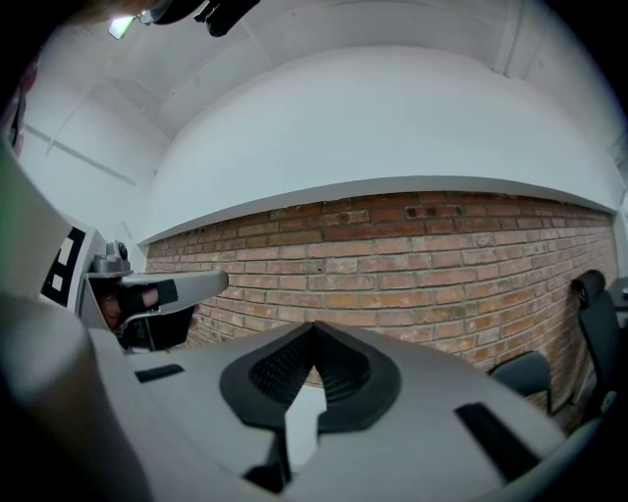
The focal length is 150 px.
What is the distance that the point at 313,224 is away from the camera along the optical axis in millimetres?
549

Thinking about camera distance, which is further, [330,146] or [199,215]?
[199,215]

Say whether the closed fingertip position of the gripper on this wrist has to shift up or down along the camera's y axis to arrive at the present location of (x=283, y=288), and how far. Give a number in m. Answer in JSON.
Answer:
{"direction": "down", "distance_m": 0.094}

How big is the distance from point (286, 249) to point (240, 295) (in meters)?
0.29

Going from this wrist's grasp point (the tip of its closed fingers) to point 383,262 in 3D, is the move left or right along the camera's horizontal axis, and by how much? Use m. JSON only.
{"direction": "right", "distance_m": 0.231}

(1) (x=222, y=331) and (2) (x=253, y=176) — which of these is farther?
(1) (x=222, y=331)

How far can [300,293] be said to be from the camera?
0.51 meters

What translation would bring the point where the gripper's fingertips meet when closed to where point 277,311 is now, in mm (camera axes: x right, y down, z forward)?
(-130, 180, 419)

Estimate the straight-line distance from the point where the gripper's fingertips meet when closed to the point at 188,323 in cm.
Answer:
13.5

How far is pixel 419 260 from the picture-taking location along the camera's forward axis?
1.358ft

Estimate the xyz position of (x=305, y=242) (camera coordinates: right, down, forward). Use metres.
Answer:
(-0.029, -0.025, 0.544)

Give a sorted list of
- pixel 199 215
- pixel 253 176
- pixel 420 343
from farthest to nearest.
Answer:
1. pixel 199 215
2. pixel 253 176
3. pixel 420 343

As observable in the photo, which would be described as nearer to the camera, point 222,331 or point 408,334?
point 408,334

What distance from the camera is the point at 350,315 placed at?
0.45 metres

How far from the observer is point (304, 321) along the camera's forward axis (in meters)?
0.49

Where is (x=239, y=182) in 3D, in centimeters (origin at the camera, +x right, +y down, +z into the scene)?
(-29.2, -26.5, 52.4)

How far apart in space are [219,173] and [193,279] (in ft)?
2.33

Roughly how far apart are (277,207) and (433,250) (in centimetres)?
56.9

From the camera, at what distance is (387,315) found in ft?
1.35

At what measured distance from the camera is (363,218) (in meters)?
0.49

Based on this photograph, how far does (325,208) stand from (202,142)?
100.0 centimetres

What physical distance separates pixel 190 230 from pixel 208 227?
0.726 ft

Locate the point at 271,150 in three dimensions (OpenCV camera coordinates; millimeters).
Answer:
(-167, -392, 510)

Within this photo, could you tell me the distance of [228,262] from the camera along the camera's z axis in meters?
0.65

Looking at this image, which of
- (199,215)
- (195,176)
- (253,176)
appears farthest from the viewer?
(195,176)

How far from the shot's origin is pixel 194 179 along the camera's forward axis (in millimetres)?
660

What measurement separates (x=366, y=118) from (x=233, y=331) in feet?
3.37
